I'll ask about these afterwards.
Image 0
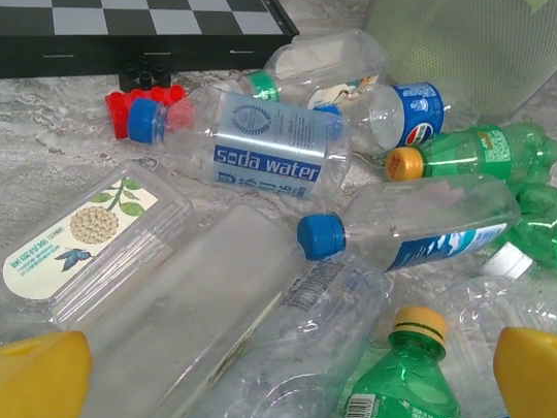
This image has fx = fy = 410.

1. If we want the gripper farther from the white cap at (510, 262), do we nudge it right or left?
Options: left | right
left
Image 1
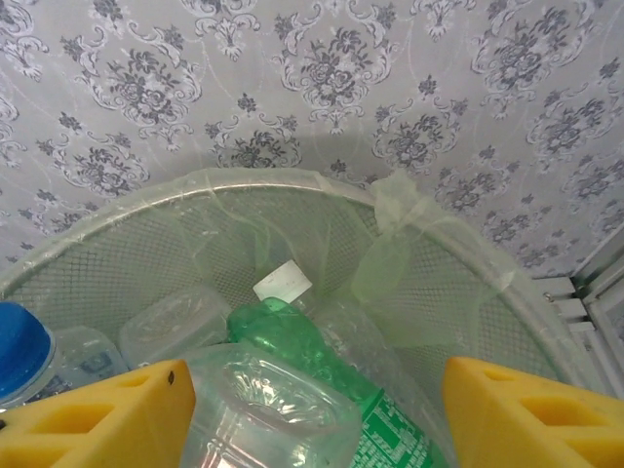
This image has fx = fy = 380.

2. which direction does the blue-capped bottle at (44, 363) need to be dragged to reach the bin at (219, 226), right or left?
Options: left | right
right
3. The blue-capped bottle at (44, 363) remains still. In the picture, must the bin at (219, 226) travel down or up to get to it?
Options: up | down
down
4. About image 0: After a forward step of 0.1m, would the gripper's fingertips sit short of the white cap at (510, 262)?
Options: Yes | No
Yes
